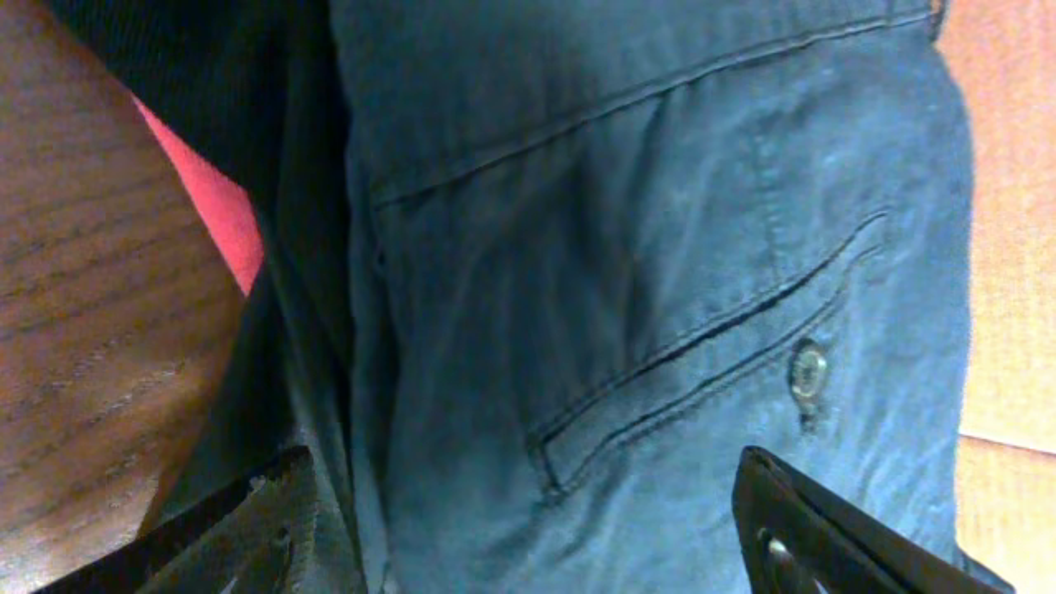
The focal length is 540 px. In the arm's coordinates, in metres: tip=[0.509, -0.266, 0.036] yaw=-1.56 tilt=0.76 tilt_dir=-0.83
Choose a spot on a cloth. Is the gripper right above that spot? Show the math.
Cloth: pixel (614, 205)
Where the gripper would land: (493, 478)
Offset right in the picture ≈ 0.024 m
Offset up in the picture ≈ 0.055 m
Picture right, in the arm's axes = (cos(yaw), sin(yaw)) = (cos(-1.56), sin(-1.56)) = (0.011, -1.000)
Picture up, in the arm's axes = (-sin(yaw), cos(yaw)) = (1.000, 0.011)
Move = offset right * picture right + offset up * picture up = 0.024 * (0.011, -1.000) + 0.055 * (1.000, 0.011) = (0.055, -0.023) m
Goal = tip + move = (0.509, -0.266) + (0.055, -0.023) = (0.564, -0.289) m
Distance to move = sqrt(0.055^2 + (-0.023)^2) = 0.060 m
Lined up (within 0.02 m)? 0.060 >= 0.02, so no
